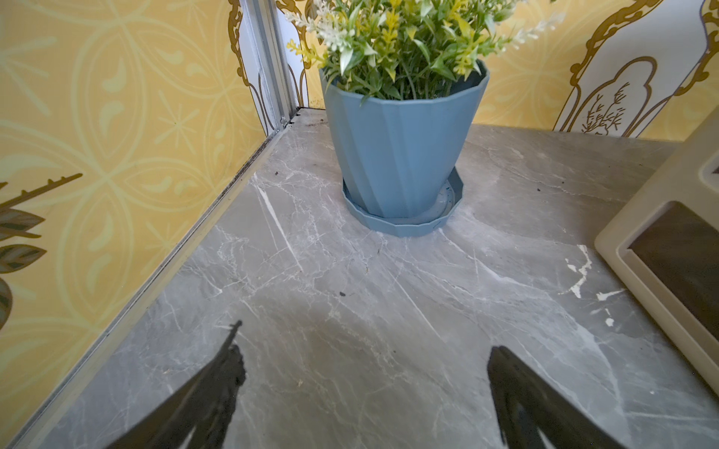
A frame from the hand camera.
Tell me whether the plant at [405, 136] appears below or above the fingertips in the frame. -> above
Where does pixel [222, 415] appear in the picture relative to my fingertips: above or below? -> below
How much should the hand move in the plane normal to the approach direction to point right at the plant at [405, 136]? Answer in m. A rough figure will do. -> 0.03m to the right / 0.06m up
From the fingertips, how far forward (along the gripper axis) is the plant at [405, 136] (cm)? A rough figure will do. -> 12cm
